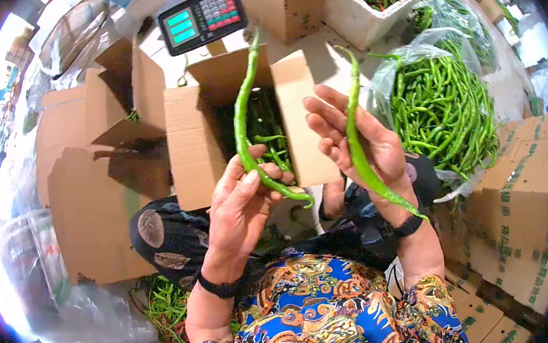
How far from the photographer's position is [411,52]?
0.407m

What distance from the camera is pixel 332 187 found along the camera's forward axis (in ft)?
2.019

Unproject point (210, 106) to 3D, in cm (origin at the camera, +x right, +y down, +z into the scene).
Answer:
(-14.8, -15.1, 43.1)

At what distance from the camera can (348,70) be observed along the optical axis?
0.696 metres

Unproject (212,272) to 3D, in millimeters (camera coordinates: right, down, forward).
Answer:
(-81, 133, 232)

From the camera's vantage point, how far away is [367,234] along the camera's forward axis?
1.267 feet

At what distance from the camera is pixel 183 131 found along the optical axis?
0.399 m

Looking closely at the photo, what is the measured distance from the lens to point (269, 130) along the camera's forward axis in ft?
1.823

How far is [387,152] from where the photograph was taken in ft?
0.660

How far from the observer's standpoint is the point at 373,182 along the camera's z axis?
214 millimetres

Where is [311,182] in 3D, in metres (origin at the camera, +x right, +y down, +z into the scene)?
(0.079, 0.023, 0.421)

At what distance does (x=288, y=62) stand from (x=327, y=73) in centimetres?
38.8

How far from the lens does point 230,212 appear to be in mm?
219
